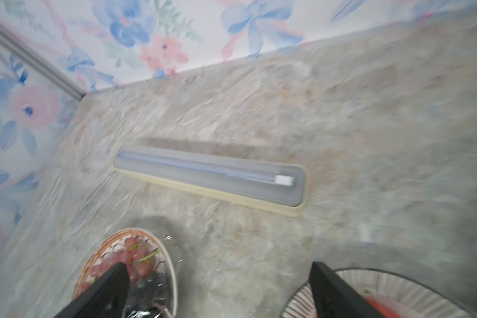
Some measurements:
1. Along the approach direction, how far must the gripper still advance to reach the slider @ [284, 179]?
15.2 centimetres
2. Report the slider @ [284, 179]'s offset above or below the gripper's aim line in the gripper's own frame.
4.1 centimetres down
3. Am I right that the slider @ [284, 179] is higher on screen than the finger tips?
yes
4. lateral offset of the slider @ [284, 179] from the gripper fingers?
7.9 centimetres right
